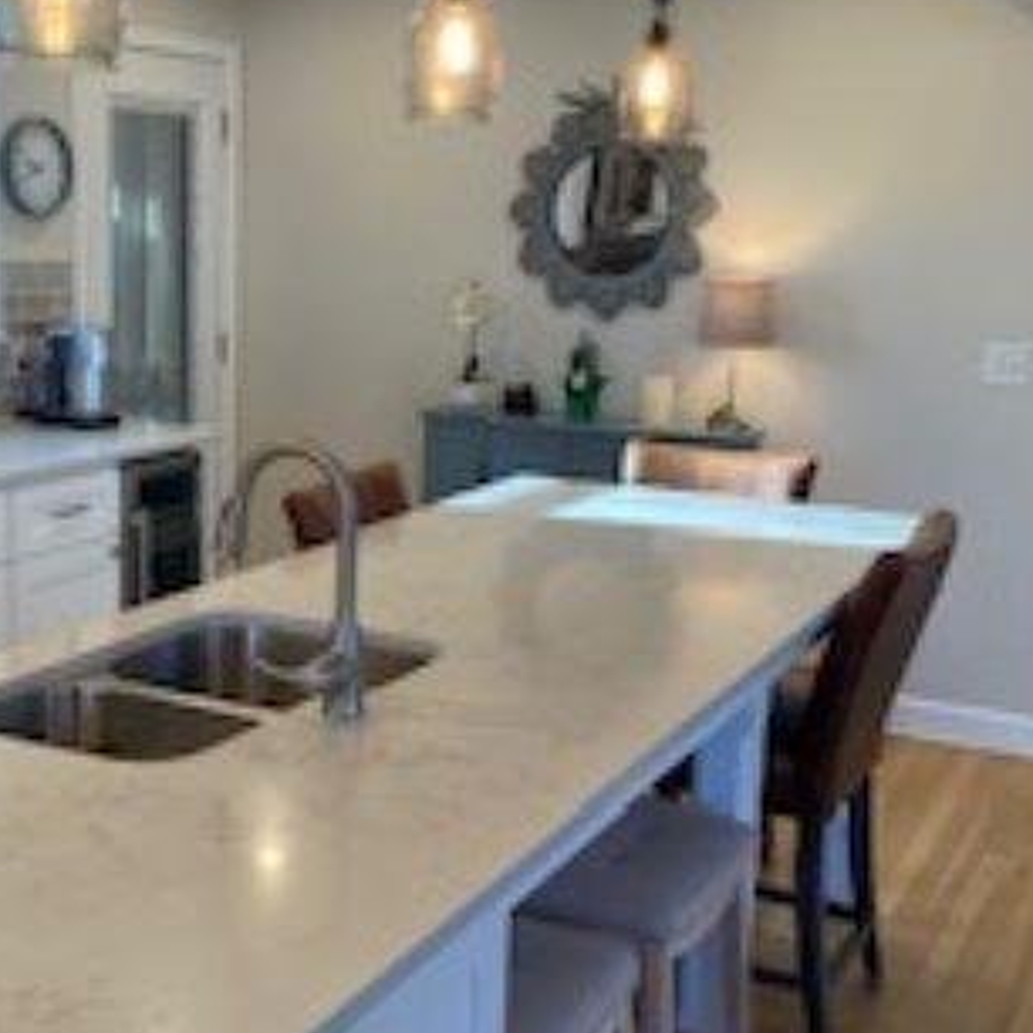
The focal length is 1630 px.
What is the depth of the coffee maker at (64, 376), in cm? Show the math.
Opposite edges: (70, 324), (70, 426)
Real span ≈ 31.1 cm
Span in the image = 426 - 324 = 102 px
Depth = focal length · real span / span in the image = 1630 · 31.1 / 102 = 497.0 cm
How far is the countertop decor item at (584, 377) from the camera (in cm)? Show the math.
Opposite edges: (587, 332), (573, 420)
Real span ≈ 29.4 cm
Span in the image = √((587 - 573)² + (420 - 332)²) = 89 px
Depth = focal length · real span / span in the image = 1630 · 29.4 / 89 = 538.4 cm
